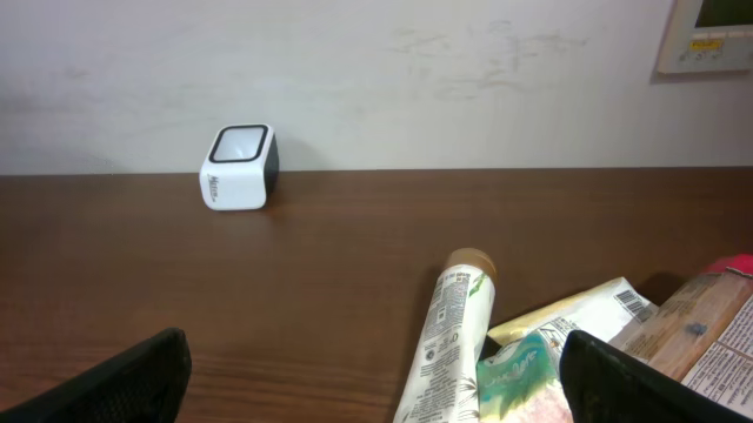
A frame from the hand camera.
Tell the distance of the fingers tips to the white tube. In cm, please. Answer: 15.8 centimetres.
